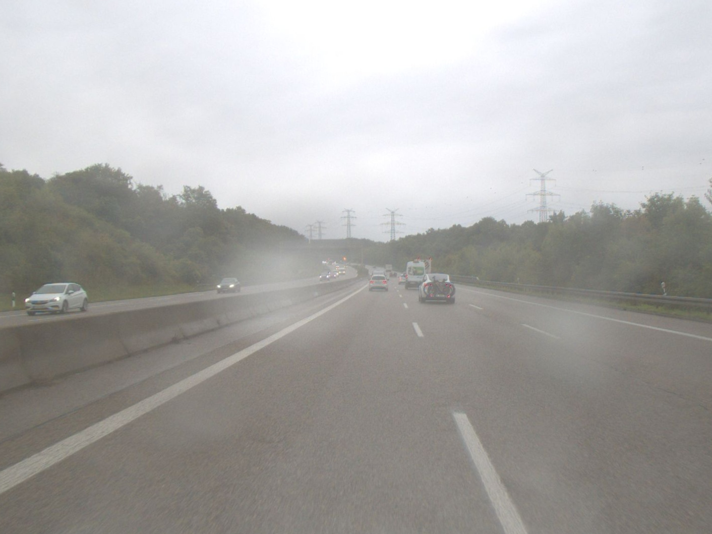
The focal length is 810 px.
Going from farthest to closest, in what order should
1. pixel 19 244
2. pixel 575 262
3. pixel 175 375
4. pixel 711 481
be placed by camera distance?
pixel 575 262, pixel 19 244, pixel 175 375, pixel 711 481

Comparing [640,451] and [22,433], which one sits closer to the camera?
[640,451]

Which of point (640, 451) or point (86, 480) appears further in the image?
point (640, 451)

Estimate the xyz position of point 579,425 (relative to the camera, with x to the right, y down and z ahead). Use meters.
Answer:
(2.36, 1.59, 8.47)

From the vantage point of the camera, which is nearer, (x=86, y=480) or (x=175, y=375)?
(x=86, y=480)

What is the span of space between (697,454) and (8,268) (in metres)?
58.1

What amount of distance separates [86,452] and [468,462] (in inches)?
129

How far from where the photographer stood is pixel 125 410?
9586 mm

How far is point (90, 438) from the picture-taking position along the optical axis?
7.80 meters

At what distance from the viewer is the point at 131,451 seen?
7.24 metres

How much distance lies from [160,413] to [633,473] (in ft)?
17.5

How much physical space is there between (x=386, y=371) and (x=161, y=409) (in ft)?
15.5

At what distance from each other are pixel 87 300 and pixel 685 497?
41.0 meters

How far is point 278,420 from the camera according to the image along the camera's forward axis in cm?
885

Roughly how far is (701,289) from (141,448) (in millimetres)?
35699

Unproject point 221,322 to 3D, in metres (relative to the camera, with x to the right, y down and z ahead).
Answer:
(-3.83, 1.51, 23.38)

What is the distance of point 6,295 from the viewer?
5676 cm

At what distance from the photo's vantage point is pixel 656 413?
9.18 metres

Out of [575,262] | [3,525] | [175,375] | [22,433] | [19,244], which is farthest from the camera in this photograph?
[575,262]

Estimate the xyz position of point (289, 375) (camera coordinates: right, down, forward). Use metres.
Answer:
(-1.04, 1.61, 12.79)

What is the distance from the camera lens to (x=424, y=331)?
22.7 meters

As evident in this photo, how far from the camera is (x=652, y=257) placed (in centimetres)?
4732

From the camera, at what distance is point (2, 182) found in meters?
80.4
